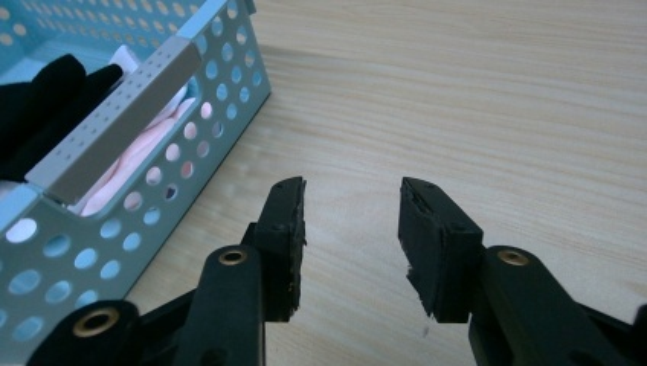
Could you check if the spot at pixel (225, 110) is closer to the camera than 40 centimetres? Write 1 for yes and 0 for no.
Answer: 1
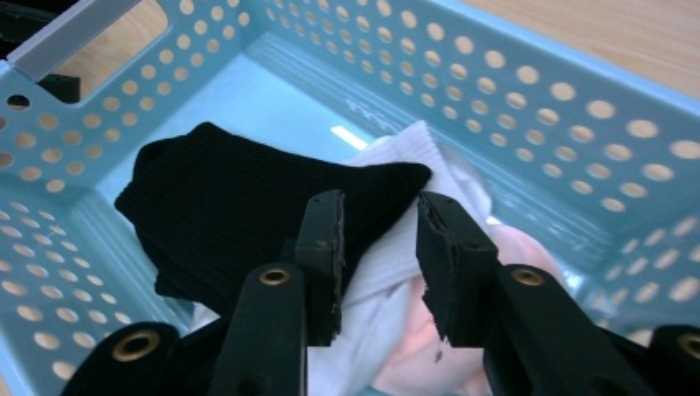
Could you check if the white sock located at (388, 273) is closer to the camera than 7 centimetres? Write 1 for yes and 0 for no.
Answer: 0
